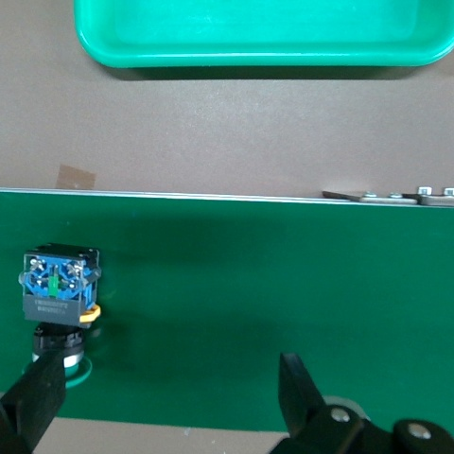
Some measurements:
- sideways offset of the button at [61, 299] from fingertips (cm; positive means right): -6.4
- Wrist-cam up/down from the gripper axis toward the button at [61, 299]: up
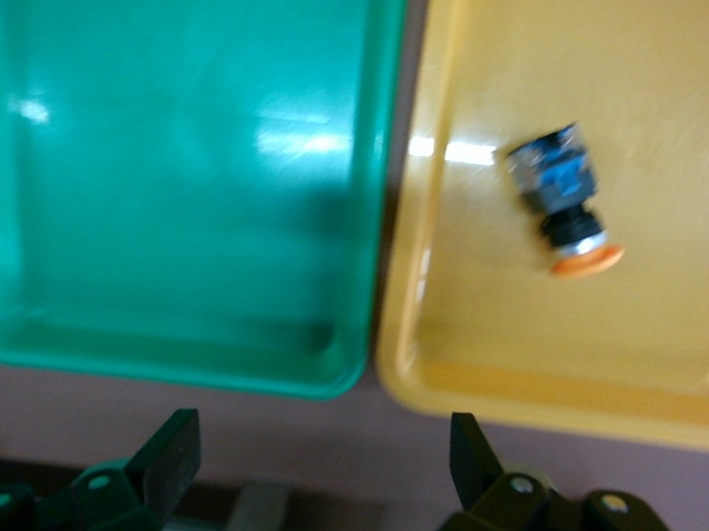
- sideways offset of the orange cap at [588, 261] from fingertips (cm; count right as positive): 13.9
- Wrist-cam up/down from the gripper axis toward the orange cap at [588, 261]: up
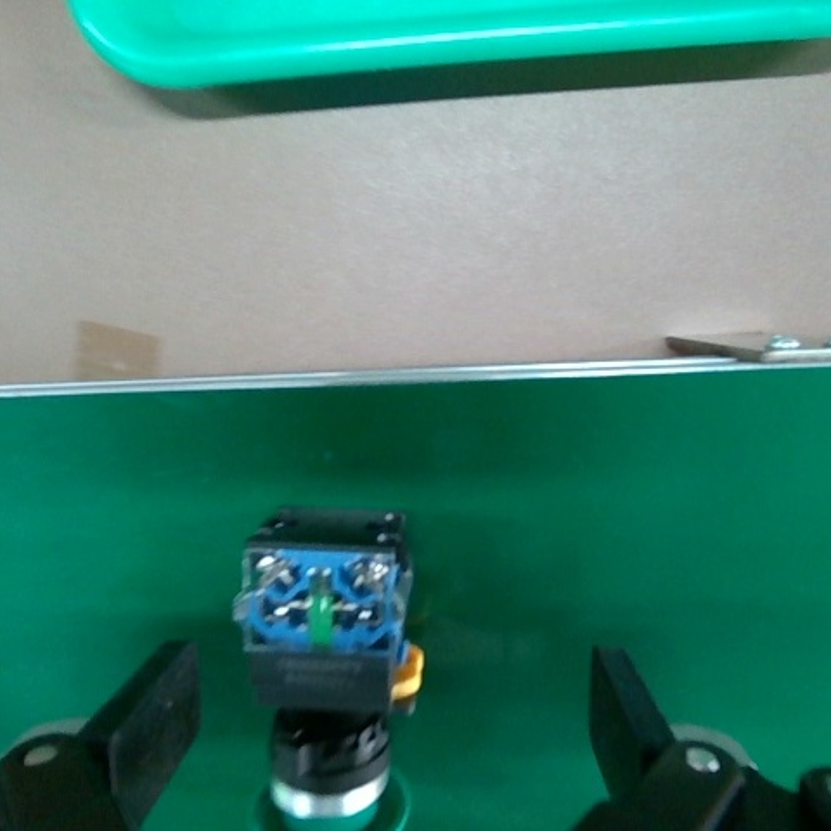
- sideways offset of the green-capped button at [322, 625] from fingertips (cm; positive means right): -1.5
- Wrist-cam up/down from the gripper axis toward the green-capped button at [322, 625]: up
